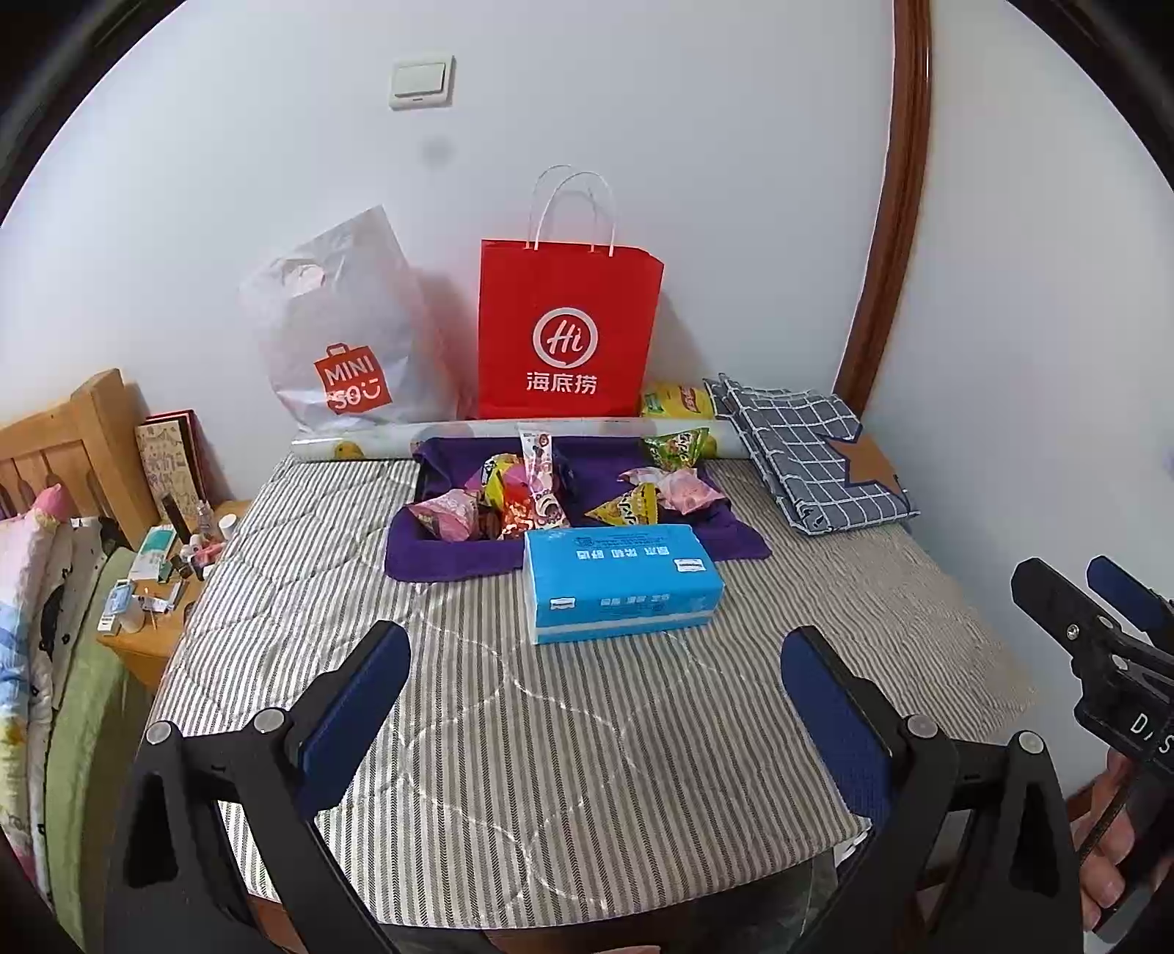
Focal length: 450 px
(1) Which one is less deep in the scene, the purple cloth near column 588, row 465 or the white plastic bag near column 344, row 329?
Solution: The white plastic bag
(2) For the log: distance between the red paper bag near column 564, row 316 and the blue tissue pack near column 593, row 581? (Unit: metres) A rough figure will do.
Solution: About 0.36 m
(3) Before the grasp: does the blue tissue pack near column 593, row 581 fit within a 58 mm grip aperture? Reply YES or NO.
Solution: NO
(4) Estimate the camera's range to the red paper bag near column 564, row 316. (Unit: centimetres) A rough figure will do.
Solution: About 54 cm
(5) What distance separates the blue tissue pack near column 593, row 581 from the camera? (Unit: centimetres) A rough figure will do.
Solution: About 34 cm
